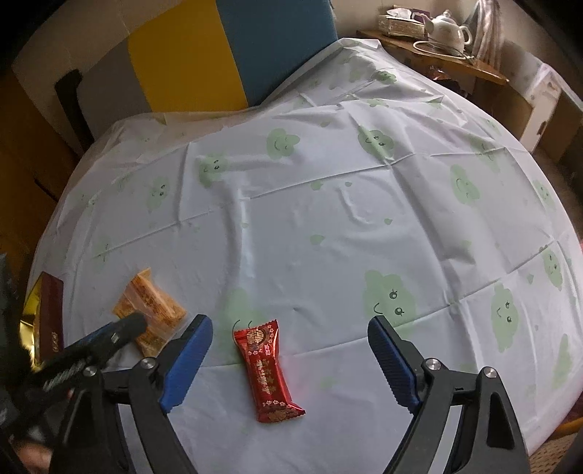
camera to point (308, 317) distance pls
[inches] approx. 7.0in
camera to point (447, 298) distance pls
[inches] approx. 6.2in
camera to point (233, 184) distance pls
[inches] approx. 10.1in
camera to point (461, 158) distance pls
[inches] approx. 8.4in
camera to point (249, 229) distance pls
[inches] approx. 8.8in
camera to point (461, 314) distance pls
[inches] approx. 5.8in
